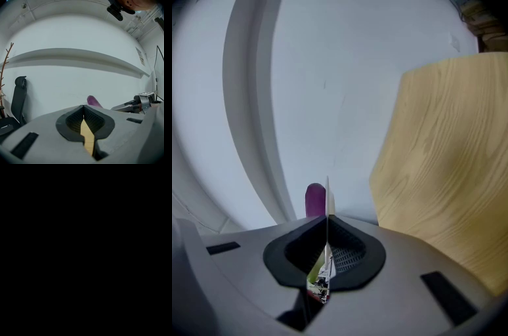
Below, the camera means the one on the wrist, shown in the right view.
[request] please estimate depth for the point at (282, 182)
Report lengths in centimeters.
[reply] 71.1 cm.
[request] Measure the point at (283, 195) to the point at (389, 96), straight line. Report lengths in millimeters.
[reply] 1054 mm.
